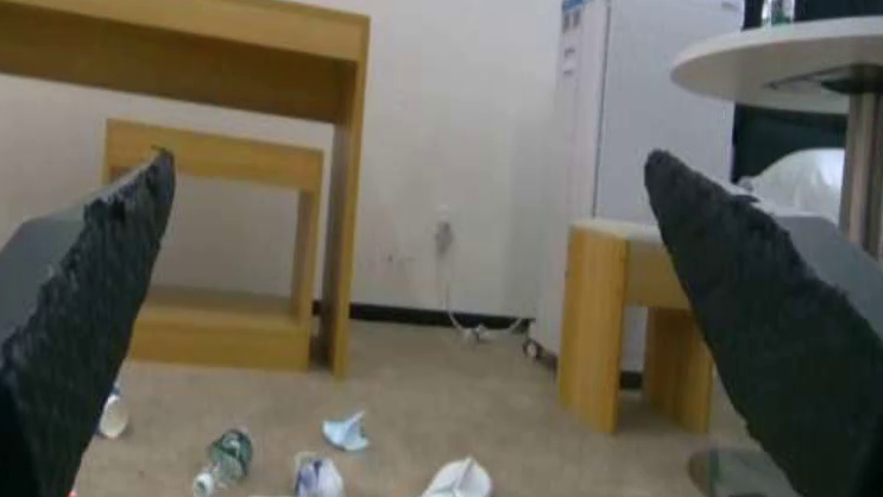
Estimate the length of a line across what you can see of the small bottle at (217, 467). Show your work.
Actual span ≈ 14.1 cm
Opposite edges: (192, 489), (251, 441)
Span in pixels = sqrt((251 - 192)^2 + (489 - 441)^2) = 76 px
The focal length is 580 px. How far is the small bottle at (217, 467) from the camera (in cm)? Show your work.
Depth = focal length * actual span / span in pixels = 580 * 14.1 / 76 = 107.6 cm
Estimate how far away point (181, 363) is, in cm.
159.7
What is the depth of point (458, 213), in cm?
244.9
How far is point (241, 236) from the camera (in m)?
2.262
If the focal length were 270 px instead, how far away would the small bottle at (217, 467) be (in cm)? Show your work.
Depth = focal length * actual span / span in pixels = 270 * 14.1 / 76 = 50.1 cm
